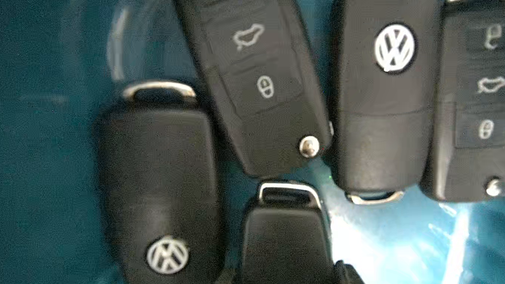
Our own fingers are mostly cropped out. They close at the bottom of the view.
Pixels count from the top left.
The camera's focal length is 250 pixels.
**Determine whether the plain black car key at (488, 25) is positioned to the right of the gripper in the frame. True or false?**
True.

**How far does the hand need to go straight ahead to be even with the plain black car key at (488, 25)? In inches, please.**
0.7 in.

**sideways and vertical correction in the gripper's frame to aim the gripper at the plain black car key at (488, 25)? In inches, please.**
Right: 2.4 in, up: 3.3 in.

